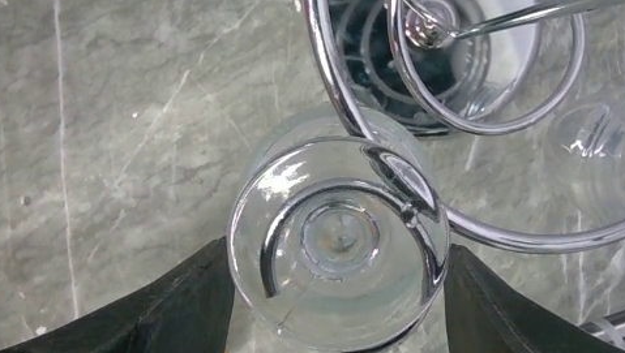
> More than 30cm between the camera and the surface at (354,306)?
no
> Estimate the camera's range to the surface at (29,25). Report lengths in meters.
approx. 0.381m
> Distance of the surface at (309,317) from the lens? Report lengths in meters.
approx. 0.151m
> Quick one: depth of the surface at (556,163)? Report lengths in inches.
approx. 14.9in
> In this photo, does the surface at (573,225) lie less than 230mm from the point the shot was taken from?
no
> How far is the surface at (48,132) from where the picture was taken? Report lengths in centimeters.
approx. 39.3cm
